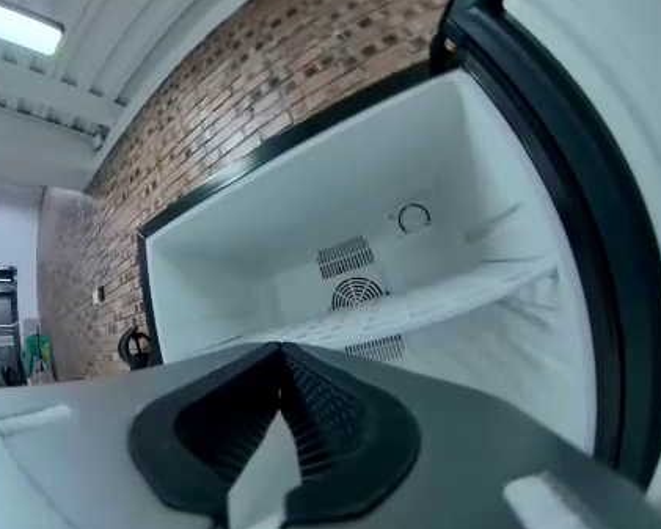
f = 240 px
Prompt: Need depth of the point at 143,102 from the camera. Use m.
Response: 0.955

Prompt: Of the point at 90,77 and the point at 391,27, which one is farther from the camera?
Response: point at 90,77

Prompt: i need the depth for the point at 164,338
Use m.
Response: 0.223

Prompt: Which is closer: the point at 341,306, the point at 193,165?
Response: point at 341,306

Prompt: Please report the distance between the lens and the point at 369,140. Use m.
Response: 0.186

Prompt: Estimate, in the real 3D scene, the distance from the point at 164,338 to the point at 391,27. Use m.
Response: 0.878

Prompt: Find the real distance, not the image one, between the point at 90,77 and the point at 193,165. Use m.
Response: 1.457

